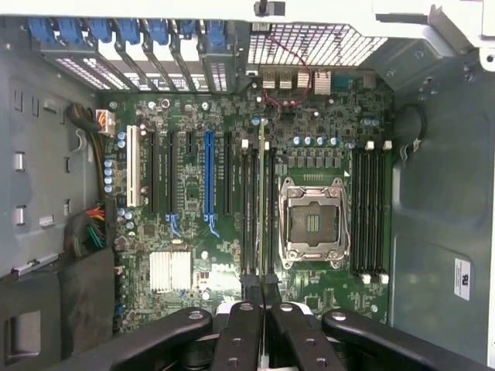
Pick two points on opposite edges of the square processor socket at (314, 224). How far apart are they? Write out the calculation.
Real span ≈ 8.3 cm
Edge pixels: (314, 186), (314, 260)
Span in the image = 260 - 186 = 74 px
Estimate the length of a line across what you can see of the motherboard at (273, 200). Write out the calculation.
Real span ≈ 30.4 cm
Edge pixels: (117, 206), (389, 196)
Span in the image = √((389 - 117)² + (206 - 196)²) = 272 px
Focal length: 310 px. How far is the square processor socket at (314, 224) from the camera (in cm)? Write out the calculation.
Depth = focal length × real span / span in the image = 310 × 8.3 / 74 = 34.8 cm
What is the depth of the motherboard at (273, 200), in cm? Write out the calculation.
Depth = focal length × real span / span in the image = 310 × 30.4 / 272 = 34.6 cm
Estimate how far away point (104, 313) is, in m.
0.291
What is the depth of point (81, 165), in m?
0.300
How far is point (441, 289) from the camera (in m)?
0.263
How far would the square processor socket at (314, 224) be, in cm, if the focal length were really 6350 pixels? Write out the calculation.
Depth = focal length × real span / span in the image = 6350 × 8.3 / 74 = 712.2 cm
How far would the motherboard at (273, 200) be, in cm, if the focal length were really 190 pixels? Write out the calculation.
Depth = focal length × real span / span in the image = 190 × 30.4 / 272 = 21.2 cm
